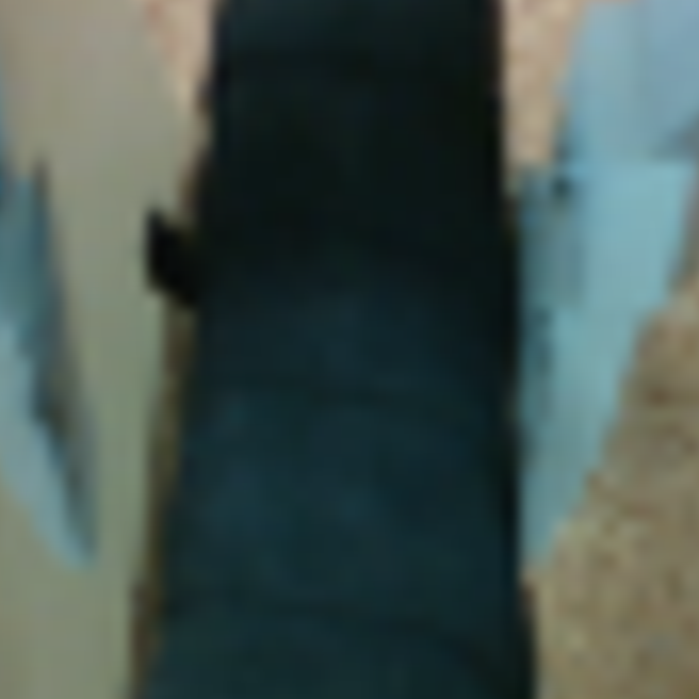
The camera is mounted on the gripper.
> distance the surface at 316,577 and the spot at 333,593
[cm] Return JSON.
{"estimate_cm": 0.2}
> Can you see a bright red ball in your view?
No, there is no bright red ball in view.
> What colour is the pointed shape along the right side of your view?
Light blue.
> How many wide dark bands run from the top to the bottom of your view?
There is one wide dark band.
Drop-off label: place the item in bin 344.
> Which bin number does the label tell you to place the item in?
The label says to place it in bin 344.
